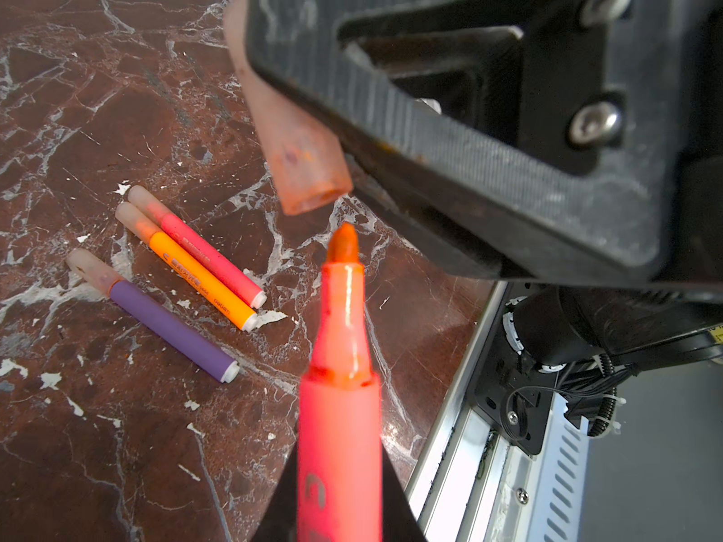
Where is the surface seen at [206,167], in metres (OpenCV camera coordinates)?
(-0.147, -0.092, 0.278)

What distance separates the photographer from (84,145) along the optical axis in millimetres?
243

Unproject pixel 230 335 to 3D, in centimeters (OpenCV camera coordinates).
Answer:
(-9.8, 4.4, 21.9)

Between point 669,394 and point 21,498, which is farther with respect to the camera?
point 669,394

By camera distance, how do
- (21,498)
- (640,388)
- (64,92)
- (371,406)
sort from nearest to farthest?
1. (371,406)
2. (21,498)
3. (64,92)
4. (640,388)

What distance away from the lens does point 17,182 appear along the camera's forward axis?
211 mm

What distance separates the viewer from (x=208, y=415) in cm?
19.3

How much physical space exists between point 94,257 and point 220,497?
0.556 ft

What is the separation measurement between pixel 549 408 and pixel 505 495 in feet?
0.297

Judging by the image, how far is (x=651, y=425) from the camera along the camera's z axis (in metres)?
0.327

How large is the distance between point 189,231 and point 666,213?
0.840 ft

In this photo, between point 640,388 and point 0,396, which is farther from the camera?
point 640,388

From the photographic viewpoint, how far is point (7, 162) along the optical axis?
21.4 centimetres

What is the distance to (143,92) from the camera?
290 mm

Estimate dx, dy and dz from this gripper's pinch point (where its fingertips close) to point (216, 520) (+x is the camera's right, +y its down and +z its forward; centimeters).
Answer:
(-7.7, 8.5, 7.8)

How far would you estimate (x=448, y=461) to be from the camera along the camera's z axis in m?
0.239

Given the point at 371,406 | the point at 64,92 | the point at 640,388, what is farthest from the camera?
the point at 640,388

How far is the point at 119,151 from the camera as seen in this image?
0.252m

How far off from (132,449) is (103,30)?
15.49 inches

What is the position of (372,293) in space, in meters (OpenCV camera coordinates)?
(0.009, 0.019, 0.282)

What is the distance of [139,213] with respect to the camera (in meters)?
0.221

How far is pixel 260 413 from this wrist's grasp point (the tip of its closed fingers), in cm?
13.3

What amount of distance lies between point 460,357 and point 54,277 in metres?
0.320

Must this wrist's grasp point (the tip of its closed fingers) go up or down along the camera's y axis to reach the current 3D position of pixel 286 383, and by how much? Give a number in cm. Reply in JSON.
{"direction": "down", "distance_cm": 2.6}

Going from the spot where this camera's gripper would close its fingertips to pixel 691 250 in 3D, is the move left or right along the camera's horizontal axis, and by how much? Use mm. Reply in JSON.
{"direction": "right", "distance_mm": 63}

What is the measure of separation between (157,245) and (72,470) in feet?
0.442
